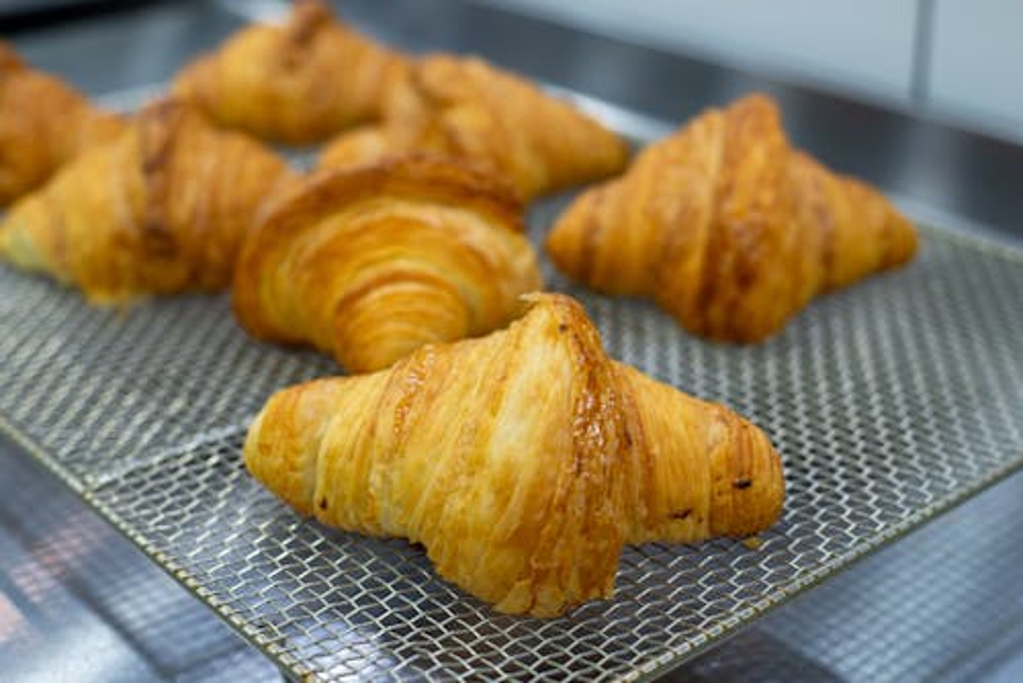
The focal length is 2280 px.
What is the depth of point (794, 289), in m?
0.728
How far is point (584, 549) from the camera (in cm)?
56.1
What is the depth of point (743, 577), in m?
0.584
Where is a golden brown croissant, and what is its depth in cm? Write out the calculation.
Location: (518, 459)
Edge pixels: (248, 442), (780, 479)
Apparent span = √((780 − 248)² + (479 − 442)²) = 533 px
Actual span ≈ 13.5 cm
Distance = focal length × actual span ÷ apparent span = 2280 × 13.5 ÷ 533 = 57.7 cm
